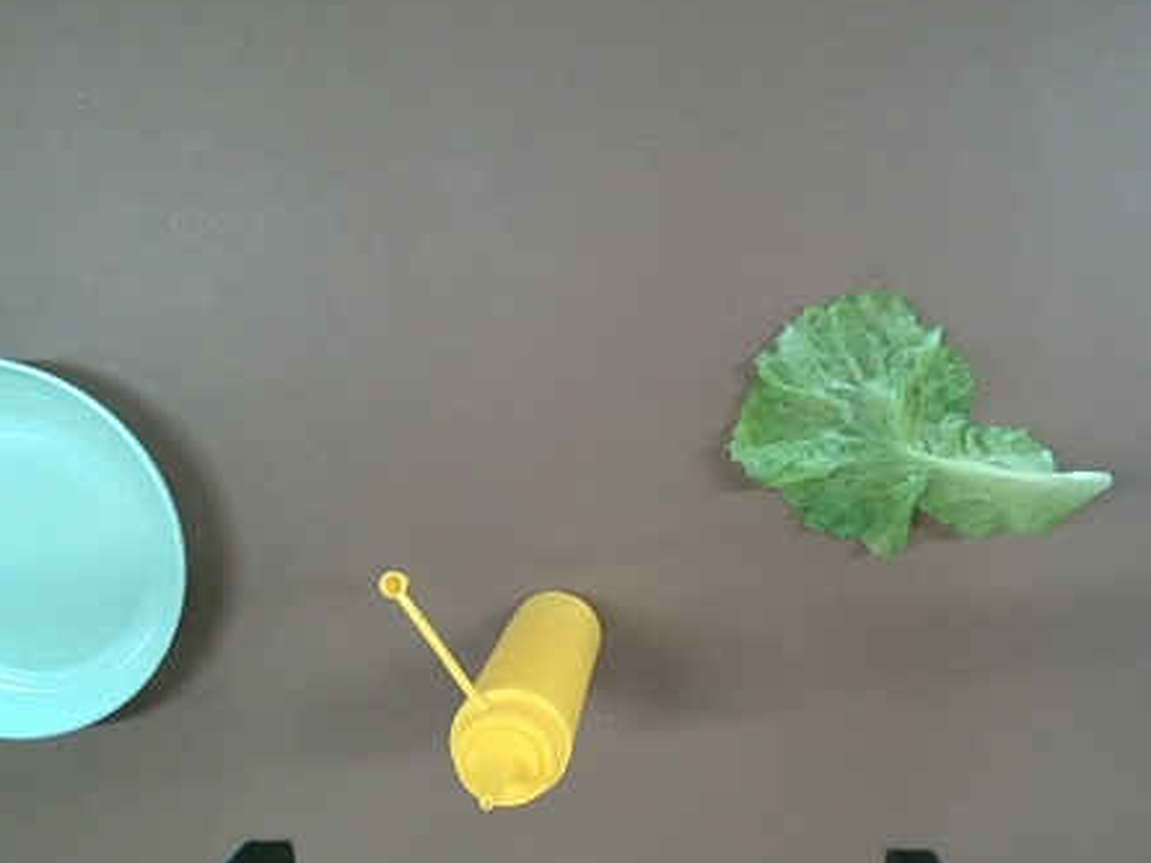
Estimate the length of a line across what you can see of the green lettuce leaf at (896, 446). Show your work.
Physical size ≈ 14.1 cm
Edge pixels: (775, 342), (995, 532)
Size in pixels = √((995 − 775)² + (532 − 342)²) = 291 px
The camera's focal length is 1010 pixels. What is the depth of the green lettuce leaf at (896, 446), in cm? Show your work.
Depth = focal length × physical size ÷ size in pixels = 1010 × 14.1 ÷ 291 = 48.9 cm
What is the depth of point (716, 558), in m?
0.517
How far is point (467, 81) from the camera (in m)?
0.475
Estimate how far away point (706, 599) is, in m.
0.522
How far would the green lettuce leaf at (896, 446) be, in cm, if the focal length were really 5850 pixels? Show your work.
Depth = focal length × physical size ÷ size in pixels = 5850 × 14.1 ÷ 291 = 283.5 cm
